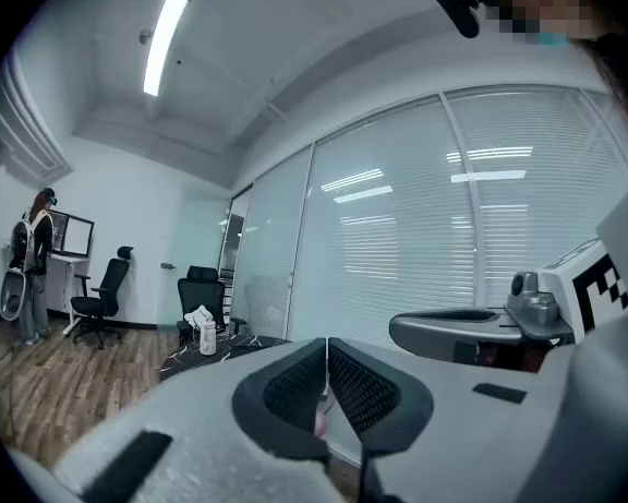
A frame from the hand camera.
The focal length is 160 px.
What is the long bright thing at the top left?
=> It is a ceiling light.
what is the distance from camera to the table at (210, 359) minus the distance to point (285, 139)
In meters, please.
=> Estimated -1.27 m.
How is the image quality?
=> Fisheye-distorted, cool-toned and slightly soft.
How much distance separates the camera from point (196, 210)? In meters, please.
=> Roughly 2.43 m from the viewpoint.
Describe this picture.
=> A wide-angle view past a gripper's dark jaws shows an office-like room with glass partitions and blinds, black chairs, a wood-look floor and a person standing at the far left.
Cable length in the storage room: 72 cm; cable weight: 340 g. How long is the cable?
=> The cable is 72 cm long.
